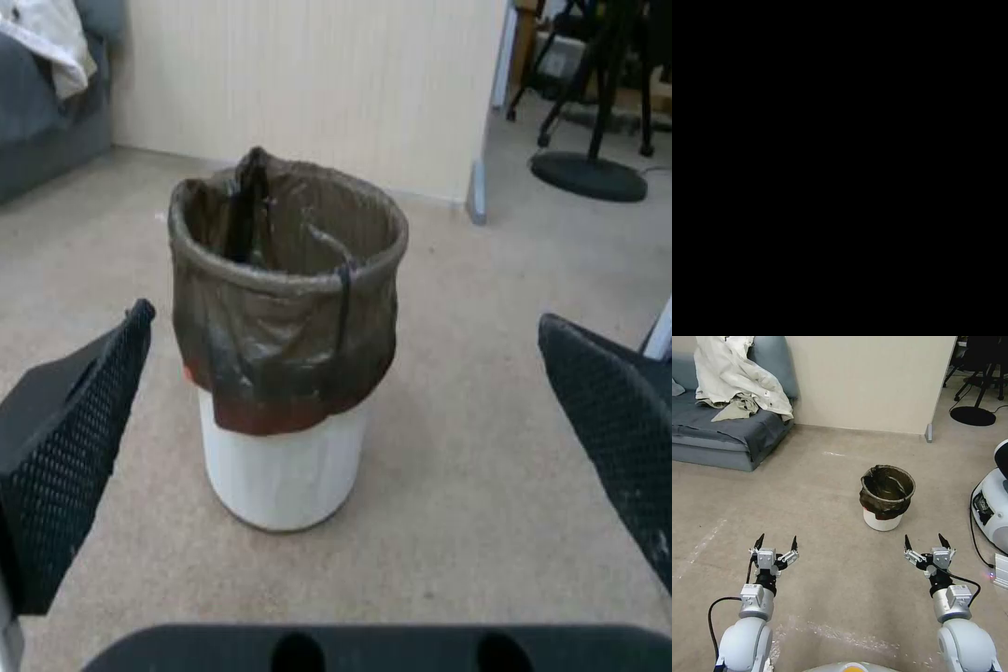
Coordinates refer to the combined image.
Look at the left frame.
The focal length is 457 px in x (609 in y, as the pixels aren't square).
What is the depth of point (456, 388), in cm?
73.1
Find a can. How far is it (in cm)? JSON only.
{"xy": [283, 345], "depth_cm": 40.4}
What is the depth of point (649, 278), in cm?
112.7
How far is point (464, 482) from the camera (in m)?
0.583
